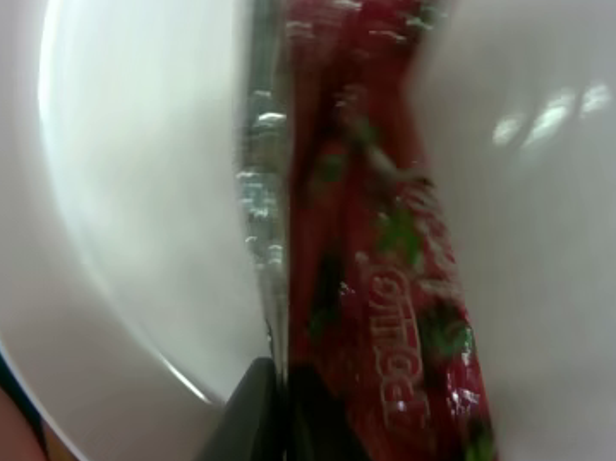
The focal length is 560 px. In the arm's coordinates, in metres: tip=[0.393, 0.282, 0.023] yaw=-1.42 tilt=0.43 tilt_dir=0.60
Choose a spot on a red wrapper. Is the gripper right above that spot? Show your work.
Red wrapper: pixel (380, 323)
Going straight down, the gripper lands at: (301, 348)
Error right in the picture ≈ 0.016 m
Error up in the picture ≈ 0.010 m
Picture right, in the arm's axes = (cos(yaw), sin(yaw)) = (cos(-1.42), sin(-1.42)) = (0.150, -0.989)
Picture up, in the arm's axes = (-sin(yaw), cos(yaw)) = (0.989, 0.150)
Move = error right * picture right + error up * picture up = 0.016 * (0.150, -0.989) + 0.010 * (0.989, 0.150) = (0.012, -0.014) m
Goal = tip + move = (0.393, 0.282) + (0.012, -0.014) = (0.405, 0.268) m
Length of the move = sqrt(0.012^2 + (-0.014)^2) = 0.018 m
Lined up (within 0.02 m)? 0.018 < 0.02, so yes
